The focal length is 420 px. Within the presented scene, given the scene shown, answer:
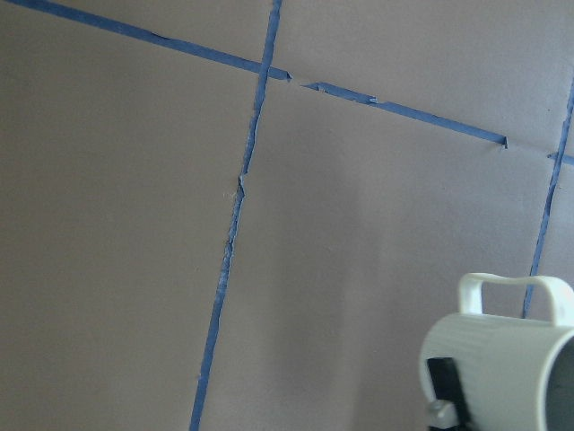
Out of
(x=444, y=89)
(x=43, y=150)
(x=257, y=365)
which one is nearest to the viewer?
(x=43, y=150)

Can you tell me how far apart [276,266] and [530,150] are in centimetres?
34.9

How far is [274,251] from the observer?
1.415 ft

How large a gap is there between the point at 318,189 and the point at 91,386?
0.291m

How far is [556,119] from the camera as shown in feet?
1.714

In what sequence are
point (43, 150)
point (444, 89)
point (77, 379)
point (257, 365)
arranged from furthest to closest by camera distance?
point (444, 89) → point (257, 365) → point (77, 379) → point (43, 150)

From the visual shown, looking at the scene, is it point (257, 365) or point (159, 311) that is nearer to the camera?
point (159, 311)

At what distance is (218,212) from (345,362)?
0.222 metres

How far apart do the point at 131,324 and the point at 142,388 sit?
65mm

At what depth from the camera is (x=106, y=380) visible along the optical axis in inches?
15.54

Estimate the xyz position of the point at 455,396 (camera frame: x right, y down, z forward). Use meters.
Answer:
(0.115, 0.122, 0.286)

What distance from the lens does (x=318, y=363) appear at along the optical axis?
1.507 ft

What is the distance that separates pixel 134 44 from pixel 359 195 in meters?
0.264

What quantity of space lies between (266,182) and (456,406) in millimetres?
254

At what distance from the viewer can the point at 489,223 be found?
20.01 inches

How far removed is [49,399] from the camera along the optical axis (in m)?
0.381

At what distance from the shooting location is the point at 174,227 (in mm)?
399

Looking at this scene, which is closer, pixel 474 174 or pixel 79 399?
pixel 79 399

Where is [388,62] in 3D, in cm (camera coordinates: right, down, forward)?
(10.9, -16.7, 44.7)

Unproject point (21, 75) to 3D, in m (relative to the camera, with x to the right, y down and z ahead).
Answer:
(-0.223, -0.120, 0.350)

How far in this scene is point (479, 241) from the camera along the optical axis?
50.7cm

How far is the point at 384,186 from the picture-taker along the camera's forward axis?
0.461m

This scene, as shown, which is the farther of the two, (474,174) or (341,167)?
(474,174)
